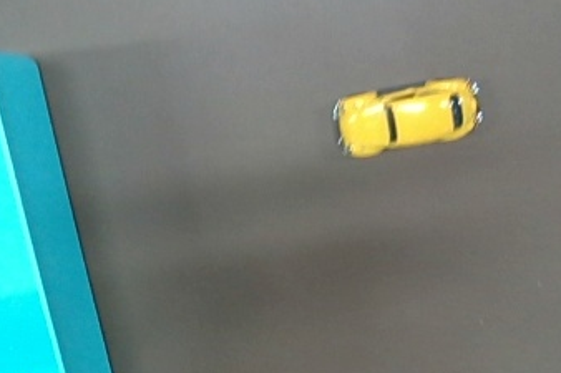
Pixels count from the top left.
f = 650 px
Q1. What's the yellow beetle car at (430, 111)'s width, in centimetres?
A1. 4.6

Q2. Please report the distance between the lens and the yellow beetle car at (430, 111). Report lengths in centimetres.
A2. 47.1

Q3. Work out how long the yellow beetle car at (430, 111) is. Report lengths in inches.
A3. 4.2

